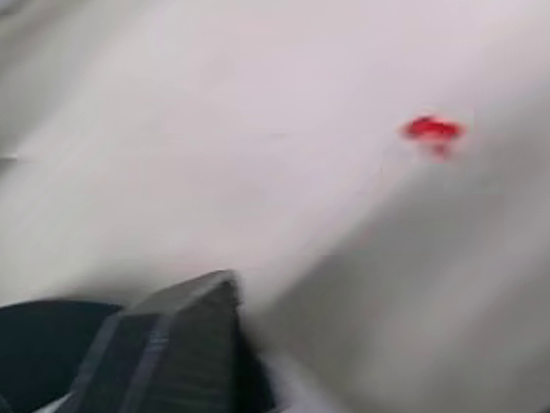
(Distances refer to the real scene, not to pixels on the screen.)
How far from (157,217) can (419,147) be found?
0.065 metres

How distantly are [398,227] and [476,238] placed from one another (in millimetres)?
17

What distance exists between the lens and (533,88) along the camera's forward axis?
0.517 feet

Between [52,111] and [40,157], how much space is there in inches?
0.60

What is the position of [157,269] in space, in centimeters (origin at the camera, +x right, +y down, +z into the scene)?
(-2.6, 1.5, 17.6)

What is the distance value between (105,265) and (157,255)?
0.54 inches

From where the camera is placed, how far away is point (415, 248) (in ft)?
0.495

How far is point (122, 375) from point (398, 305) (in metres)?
0.084

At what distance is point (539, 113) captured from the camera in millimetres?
154

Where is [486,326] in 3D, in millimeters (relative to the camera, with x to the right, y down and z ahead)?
(40, 23, 136)

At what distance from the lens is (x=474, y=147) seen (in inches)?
6.17

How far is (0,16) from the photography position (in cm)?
23.5

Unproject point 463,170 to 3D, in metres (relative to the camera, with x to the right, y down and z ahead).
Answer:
(0.040, -0.008, 0.155)

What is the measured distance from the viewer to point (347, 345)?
147mm

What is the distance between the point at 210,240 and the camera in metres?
0.174

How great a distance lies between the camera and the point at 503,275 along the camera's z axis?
140 millimetres

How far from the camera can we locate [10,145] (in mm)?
217

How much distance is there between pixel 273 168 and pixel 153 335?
0.102 m
